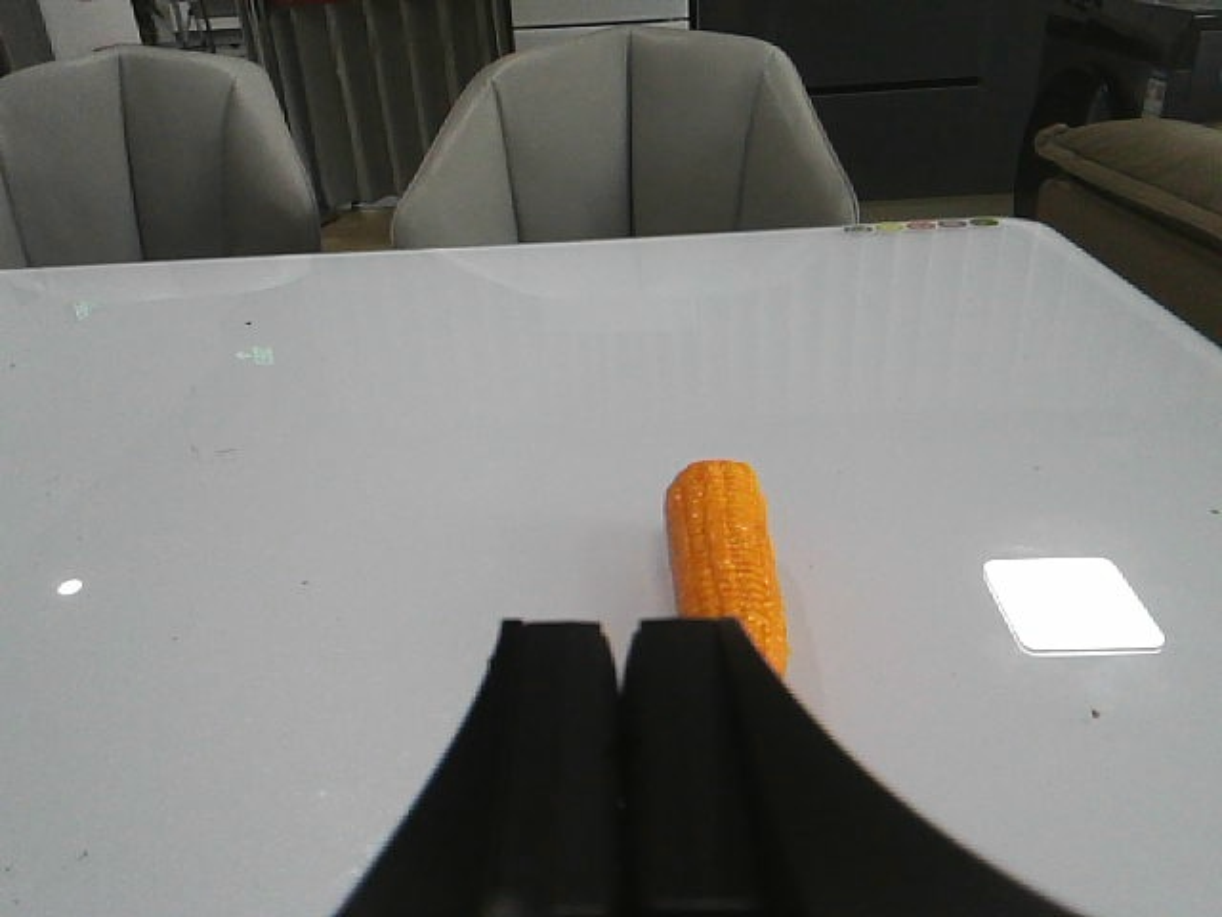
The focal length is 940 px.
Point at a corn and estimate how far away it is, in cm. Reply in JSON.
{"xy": [726, 554], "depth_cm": 36.3}
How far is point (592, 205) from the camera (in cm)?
104.0
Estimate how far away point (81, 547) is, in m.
0.465
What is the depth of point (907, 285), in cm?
73.3
